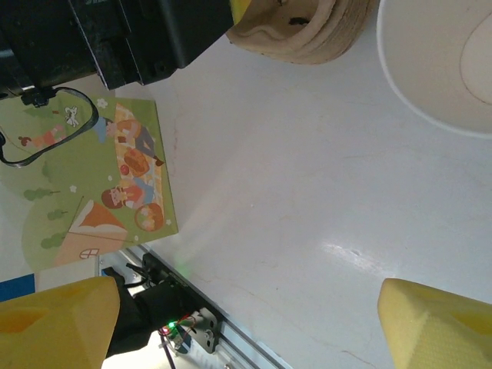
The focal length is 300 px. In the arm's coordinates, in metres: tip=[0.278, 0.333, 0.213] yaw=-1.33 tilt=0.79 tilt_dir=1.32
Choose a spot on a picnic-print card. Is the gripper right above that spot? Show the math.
Picnic-print card: pixel (93, 197)
Where the gripper would land: (413, 204)
Error right in the image ≈ -0.339 m
Error up in the image ≈ -0.021 m, after correcting for the viewing angle (in raw pixels, the point is above the landing spot)
Image right, in the arm's axes = (cos(yaw), sin(yaw)) = (cos(-1.33), sin(-1.33)) = (0.238, -0.971)
Image up, in the arm's axes = (-sin(yaw), cos(yaw)) = (0.971, 0.238)
Move = error right * image right + error up * image up = -0.339 * (0.238, -0.971) + (-0.021) * (0.971, 0.238) = (-0.101, 0.324) m
Goal = tip + move = (0.278, 0.333) + (-0.101, 0.324) = (0.177, 0.657) m
Distance to move = sqrt((-0.101)^2 + 0.324^2) = 0.339 m
Lined up (within 0.02 m)? 0.339 >= 0.02, so no
